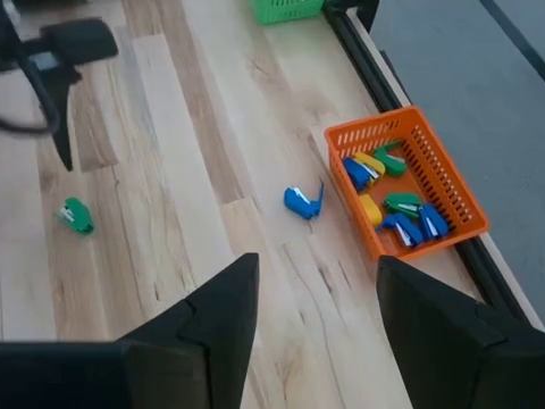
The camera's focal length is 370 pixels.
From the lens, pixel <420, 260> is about 38.4 cm away.
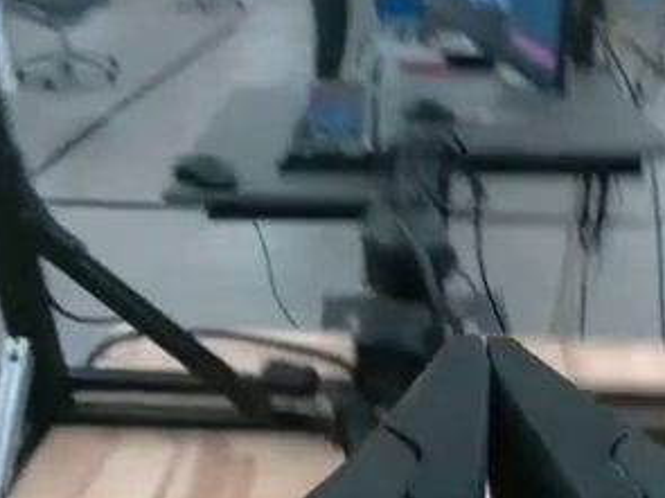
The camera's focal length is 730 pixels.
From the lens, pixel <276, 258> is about 284.7 cm away.
